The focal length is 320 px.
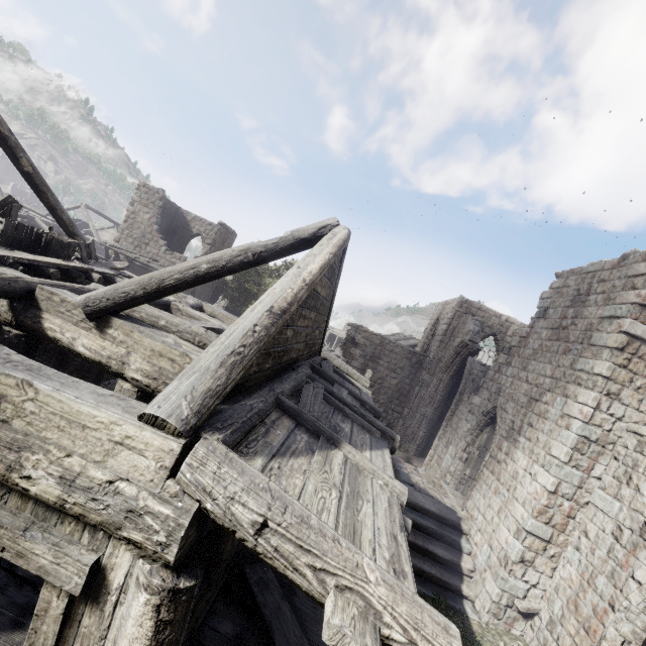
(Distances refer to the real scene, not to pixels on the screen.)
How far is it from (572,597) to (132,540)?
10608mm

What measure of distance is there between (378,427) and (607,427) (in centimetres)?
656

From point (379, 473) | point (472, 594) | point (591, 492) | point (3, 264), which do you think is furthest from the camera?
point (472, 594)

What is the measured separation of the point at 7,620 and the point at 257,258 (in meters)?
5.17

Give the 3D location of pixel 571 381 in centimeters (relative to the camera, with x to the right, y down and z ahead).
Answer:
(725, 169, 941)

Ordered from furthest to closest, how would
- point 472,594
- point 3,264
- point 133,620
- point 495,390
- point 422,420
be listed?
point 422,420
point 495,390
point 472,594
point 3,264
point 133,620

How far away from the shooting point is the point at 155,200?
23.5 meters

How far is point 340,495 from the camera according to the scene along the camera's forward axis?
3.51 metres

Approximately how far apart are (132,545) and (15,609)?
10.0 feet

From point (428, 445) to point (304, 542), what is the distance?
70.6 feet

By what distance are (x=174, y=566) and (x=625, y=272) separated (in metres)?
12.4

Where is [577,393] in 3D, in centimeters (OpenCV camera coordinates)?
(703, 193, 891)

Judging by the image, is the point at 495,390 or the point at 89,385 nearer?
the point at 89,385

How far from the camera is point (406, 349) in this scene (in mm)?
23016

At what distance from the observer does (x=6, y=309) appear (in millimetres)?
5375

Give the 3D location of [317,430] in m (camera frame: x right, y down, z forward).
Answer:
(-0.08, 1.52, 4.57)

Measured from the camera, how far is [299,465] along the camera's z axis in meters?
3.51

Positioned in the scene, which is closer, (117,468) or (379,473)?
(117,468)

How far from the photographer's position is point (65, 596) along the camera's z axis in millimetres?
2395

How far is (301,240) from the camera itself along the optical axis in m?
6.26

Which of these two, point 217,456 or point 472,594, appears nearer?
point 217,456

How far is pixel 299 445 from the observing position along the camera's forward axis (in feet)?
13.0

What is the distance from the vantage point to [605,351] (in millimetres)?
8727
